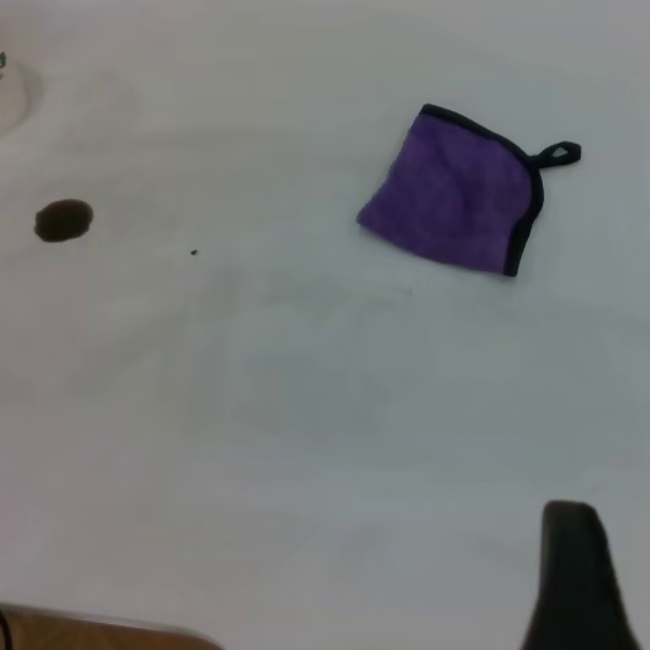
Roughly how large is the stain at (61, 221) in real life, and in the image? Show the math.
Actual span ≈ 3.9 cm
Opposite edges: (35, 221), (91, 221)
Apparent span = 91 - 35 = 56 px
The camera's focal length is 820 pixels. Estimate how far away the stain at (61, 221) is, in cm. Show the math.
Depth = focal length × actual span / apparent span = 820 × 3.9 / 56 = 57.1 cm
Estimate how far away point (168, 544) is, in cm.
47.2
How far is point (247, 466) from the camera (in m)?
0.497
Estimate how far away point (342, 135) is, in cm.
63.8
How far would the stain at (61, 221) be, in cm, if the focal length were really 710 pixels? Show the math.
Depth = focal length × actual span / apparent span = 710 × 3.9 / 56 = 49.4 cm
